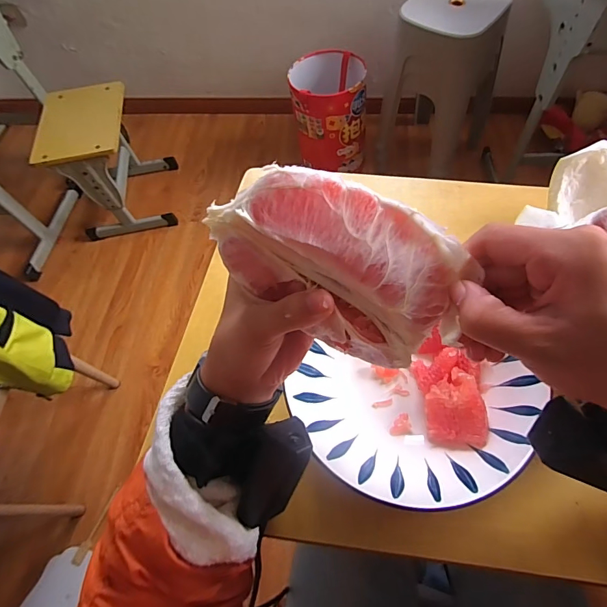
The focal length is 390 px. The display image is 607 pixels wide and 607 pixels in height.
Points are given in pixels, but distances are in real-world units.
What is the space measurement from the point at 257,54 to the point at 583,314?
5.597ft

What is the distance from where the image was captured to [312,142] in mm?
1323

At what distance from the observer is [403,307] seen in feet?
0.610

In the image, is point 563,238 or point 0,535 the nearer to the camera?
point 563,238

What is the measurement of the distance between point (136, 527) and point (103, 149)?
1.183 metres

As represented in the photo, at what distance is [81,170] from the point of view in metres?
1.206

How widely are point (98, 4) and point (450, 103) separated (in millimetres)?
1266

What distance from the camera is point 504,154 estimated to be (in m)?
1.351

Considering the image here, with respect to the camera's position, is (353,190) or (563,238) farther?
(353,190)

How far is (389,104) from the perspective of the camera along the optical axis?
3.962 ft

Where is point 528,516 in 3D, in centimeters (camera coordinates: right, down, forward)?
(17.9, 16.7, 30.2)

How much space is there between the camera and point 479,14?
946 millimetres

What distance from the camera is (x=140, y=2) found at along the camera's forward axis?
1340mm

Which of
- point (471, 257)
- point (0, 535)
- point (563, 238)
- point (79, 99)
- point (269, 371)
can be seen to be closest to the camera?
point (563, 238)

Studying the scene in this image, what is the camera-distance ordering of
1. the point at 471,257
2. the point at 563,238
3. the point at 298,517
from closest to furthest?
the point at 563,238
the point at 471,257
the point at 298,517

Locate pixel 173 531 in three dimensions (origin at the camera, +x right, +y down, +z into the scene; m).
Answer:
(-0.075, 0.136, 0.260)

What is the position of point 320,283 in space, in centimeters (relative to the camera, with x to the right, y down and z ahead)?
(1.0, -1.1, 20.5)

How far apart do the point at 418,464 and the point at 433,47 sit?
1.091m

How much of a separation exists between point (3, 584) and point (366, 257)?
1439mm

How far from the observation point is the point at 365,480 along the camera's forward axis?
0.278m

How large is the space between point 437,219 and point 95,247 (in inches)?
54.55

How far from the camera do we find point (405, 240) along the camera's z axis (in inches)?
7.32
